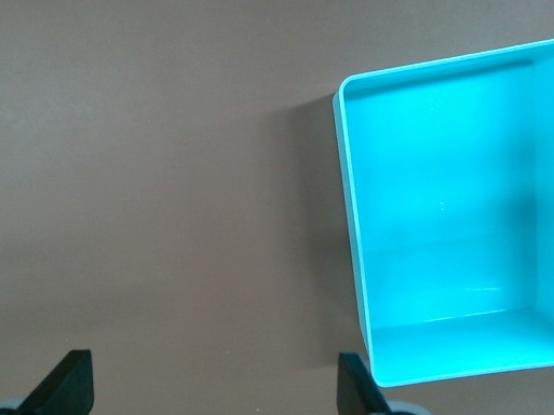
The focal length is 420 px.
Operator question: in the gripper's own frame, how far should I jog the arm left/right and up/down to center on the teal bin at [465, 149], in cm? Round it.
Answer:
It's 27 centimetres to the right and 9 centimetres up.
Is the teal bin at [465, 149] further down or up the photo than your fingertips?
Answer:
The teal bin at [465, 149] is further up in the photo.
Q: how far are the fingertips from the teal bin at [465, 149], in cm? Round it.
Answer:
It measures 43 centimetres.
